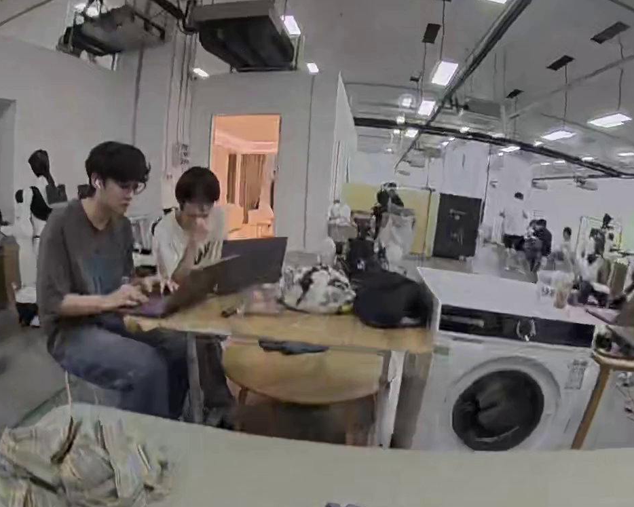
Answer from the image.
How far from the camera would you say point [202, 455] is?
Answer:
741 mm
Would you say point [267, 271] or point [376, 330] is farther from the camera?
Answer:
Point [267, 271]
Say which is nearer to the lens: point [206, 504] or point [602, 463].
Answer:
Point [206, 504]
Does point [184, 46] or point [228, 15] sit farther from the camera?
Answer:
Point [184, 46]
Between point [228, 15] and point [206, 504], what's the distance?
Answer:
5006 mm
